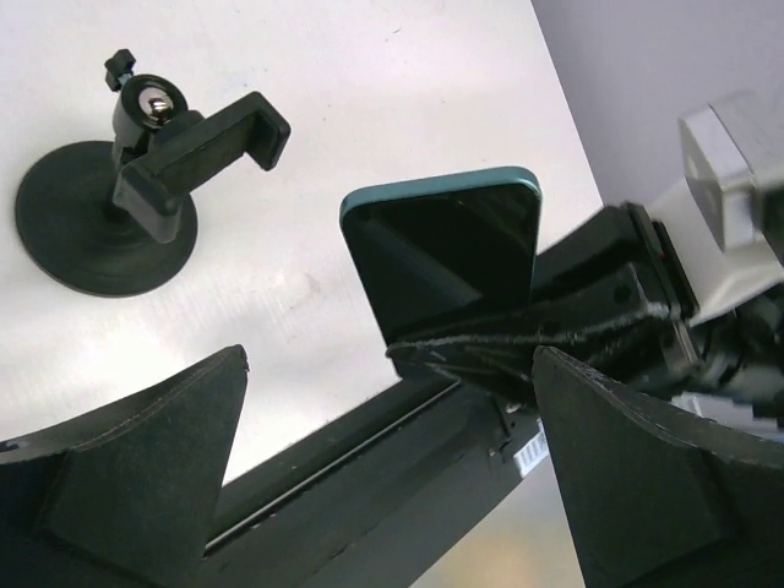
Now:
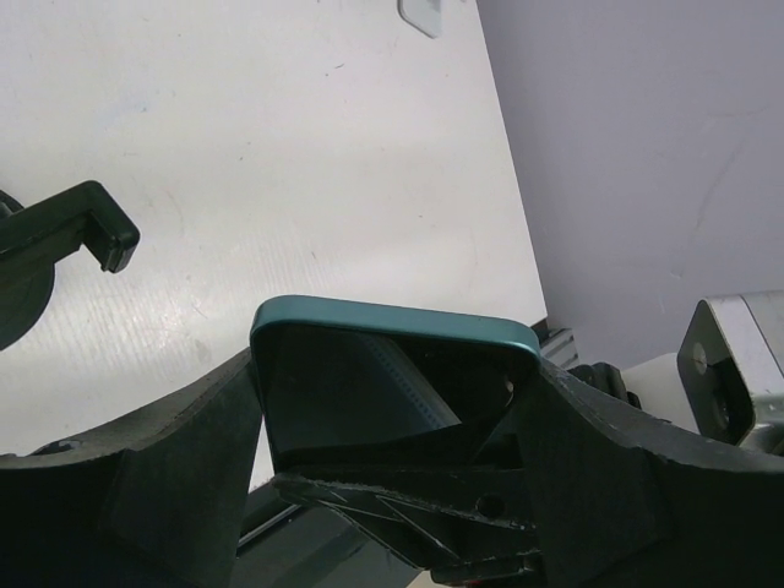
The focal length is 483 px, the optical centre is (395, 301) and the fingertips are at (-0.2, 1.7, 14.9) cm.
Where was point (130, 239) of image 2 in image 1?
[286, 132]
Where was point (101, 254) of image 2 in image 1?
[259, 155]
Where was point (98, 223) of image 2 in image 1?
[264, 120]
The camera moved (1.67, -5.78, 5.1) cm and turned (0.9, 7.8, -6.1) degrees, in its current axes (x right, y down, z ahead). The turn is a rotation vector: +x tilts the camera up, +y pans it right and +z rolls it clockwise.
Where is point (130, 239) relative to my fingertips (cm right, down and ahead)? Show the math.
Match in image 1: (286, 132)
Lens distortion: small
Corrected for the turn = (286, 132) rotated by (-0.9, -7.8, 6.1) degrees = (234, 120)
Parallax in y = 120 - 239 = -119 px
Pixels from centre = 120 - 301 = -181 px
Depth = (focal length * move down - pixels from centre * move ahead) / parallax = (483 * (-5.78) - (-181) * 5.1) / (-119) = (-2791.74 - (-923.1)) / (-119) = -1868.64 / (-119) = 15.7 cm
Right of the camera = (x - centre x) * depth / focal length = (130 - 395) * 15.7 / 483 = -8.6 cm
Down from the camera = (y - centre y) * depth / focal length = (239 - 301) * 15.7 / 483 = -2.0 cm
From the fingertips = (right, down, depth) - fingertips = (-8.6, -2.0, 15.7) - (-0.2, 1.7, 14.9) = (-8.4, -3.7, 0.8) cm
If I closed now, would that point be between the fingertips? no
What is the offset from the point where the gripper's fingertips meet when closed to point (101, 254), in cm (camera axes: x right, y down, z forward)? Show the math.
Match in image 1: (259, 155)
Lens distortion: small
Corrected for the turn = (259, 155) rotated by (-0.9, -7.8, 6.1) degrees = (203, 139)
Parallax in y = 139 - 254 = -115 px
Pixels from centre = 139 - 301 = -162 px
Depth = (focal length * move down - pixels from centre * move ahead) / parallax = (483 * (-5.78) - (-162) * 5.1) / (-115) = (-2791.74 - (-826.2)) / (-115) = -1965.54 / (-115) = 17.1 cm
Right of the camera ≈ -10.6 cm
Down from the camera ≈ -1.7 cm
From the fingertips = (right, down, depth) - fingertips = (-10.6, -1.7, 17.1) - (-0.2, 1.7, 14.9) = (-10.4, -3.4, 2.2) cm
If I closed now, would that point be between the fingertips? no
